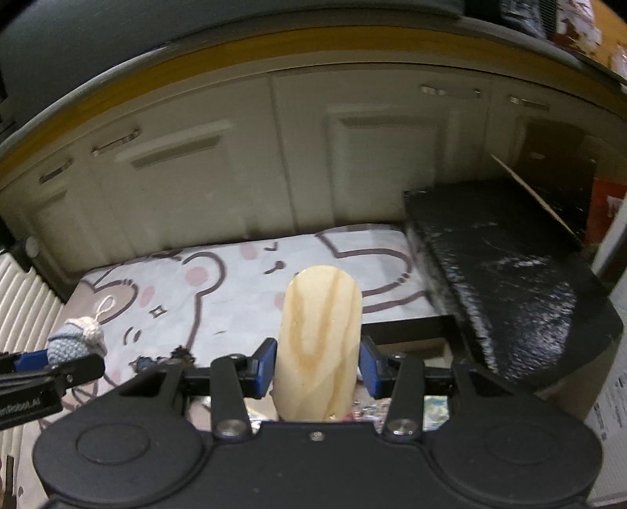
| point (483, 403) observed depth | 6.0 cm |
| point (247, 467) depth estimate | 4.4 cm |
| closer one (point (485, 408), point (299, 386)) | point (485, 408) |
| point (107, 361) compared to point (301, 335), nearer | point (301, 335) |
| depth reading for point (314, 400) | 11.6 cm |
